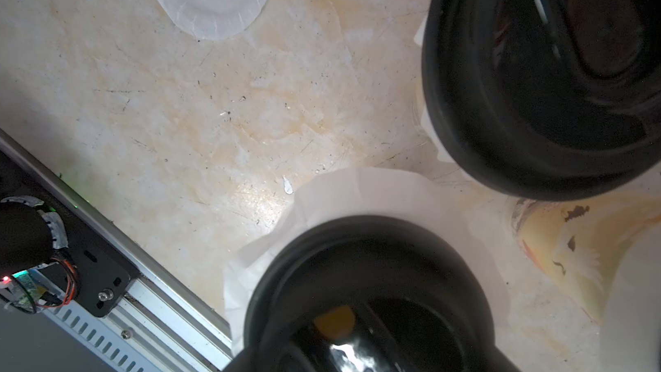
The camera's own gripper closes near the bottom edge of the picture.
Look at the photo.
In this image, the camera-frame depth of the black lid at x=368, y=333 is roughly 86 millimetres.
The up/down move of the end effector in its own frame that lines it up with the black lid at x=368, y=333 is 18 millimetres up.
